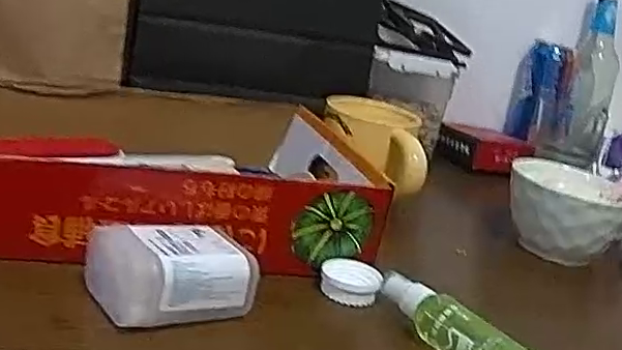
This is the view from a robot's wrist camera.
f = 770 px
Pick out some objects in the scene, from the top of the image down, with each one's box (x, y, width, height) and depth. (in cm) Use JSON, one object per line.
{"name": "blue can", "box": [506, 40, 67, 103], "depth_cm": 91.3}
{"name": "yellow mug", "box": [326, 95, 101, 101], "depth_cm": 70.2}
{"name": "red cardboard box", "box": [437, 123, 97, 51], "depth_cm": 87.5}
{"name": "white round lid", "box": [320, 259, 64, 49], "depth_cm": 49.9}

